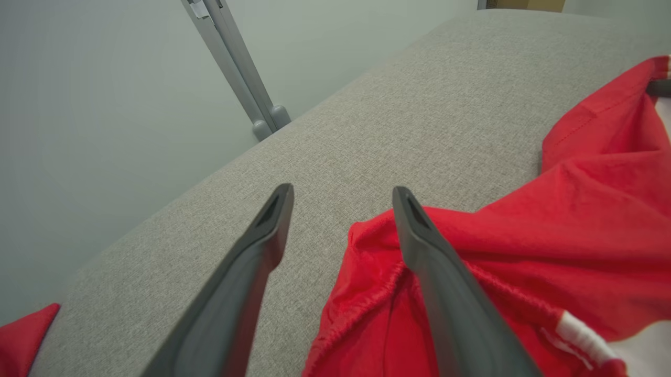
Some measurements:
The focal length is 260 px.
how far away is the grey metal post at (238, 68) from the camera in this shot
Give it in mm. No need to be exact.
519 mm
Which is nearer in depth, the spot at pixel (421, 87) or the pale wall at (104, 105)?
the spot at pixel (421, 87)
